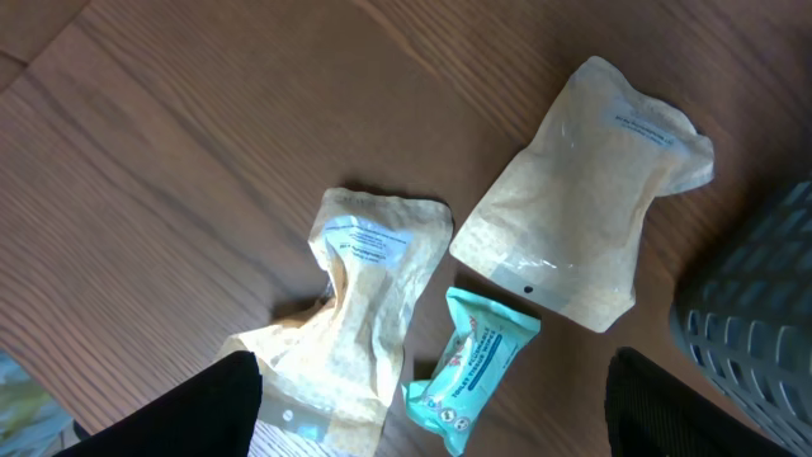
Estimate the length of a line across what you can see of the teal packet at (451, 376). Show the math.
Real span ≈ 11.9 cm
Opposite edges: (421, 425), (498, 303)
Span in the image = √((498 − 421)² + (425 − 303)²) = 144 px
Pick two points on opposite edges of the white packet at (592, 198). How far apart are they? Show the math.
Real span ≈ 20.5 cm
Opposite edges: (526, 296), (659, 101)
Span in the image = √((659 − 526)² + (296 − 101)²) = 236 px
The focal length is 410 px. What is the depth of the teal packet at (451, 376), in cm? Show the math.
Depth = focal length × real span / span in the image = 410 × 11.9 / 144 = 33.9 cm
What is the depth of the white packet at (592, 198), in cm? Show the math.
Depth = focal length × real span / span in the image = 410 × 20.5 / 236 = 35.6 cm
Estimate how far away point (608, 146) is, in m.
0.33
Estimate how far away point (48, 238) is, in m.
0.38
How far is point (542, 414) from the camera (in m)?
0.36
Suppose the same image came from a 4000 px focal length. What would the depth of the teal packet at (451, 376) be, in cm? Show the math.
Depth = focal length × real span / span in the image = 4000 × 11.9 / 144 = 330.6 cm
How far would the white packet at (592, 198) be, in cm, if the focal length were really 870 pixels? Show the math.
Depth = focal length × real span / span in the image = 870 × 20.5 / 236 = 75.6 cm
